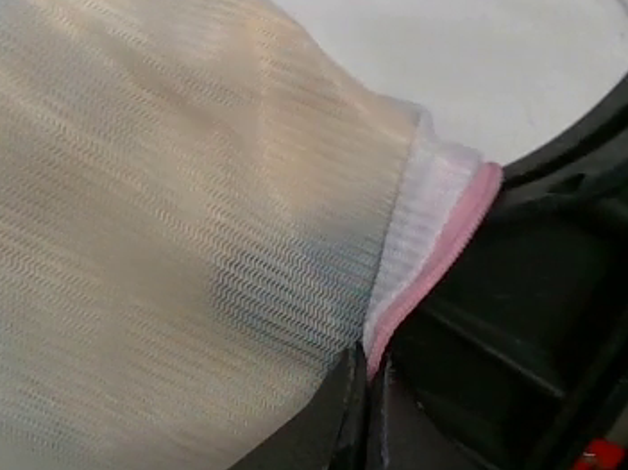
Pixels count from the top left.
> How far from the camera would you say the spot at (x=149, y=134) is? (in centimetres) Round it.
15 cm.
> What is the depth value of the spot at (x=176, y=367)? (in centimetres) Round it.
16 cm.
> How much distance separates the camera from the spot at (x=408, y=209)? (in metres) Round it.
0.15 m.
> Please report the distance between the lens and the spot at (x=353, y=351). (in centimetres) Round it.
15 cm.
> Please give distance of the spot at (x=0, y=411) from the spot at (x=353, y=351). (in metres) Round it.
0.08 m.
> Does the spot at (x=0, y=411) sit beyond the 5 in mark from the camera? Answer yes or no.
Yes.
